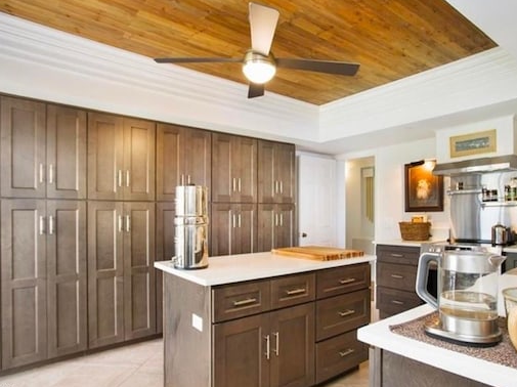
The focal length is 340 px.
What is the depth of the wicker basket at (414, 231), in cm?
427.3
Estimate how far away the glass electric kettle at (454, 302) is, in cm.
93.6
